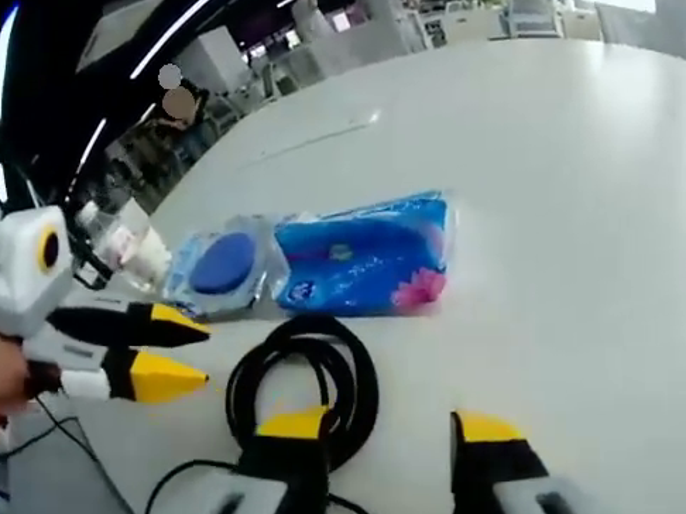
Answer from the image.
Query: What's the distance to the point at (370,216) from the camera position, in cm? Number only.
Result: 21.0
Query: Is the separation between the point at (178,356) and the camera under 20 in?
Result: Yep
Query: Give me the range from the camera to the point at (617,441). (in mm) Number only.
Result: 73
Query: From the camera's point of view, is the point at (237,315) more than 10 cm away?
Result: Yep
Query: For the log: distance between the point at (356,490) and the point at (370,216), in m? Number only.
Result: 0.176
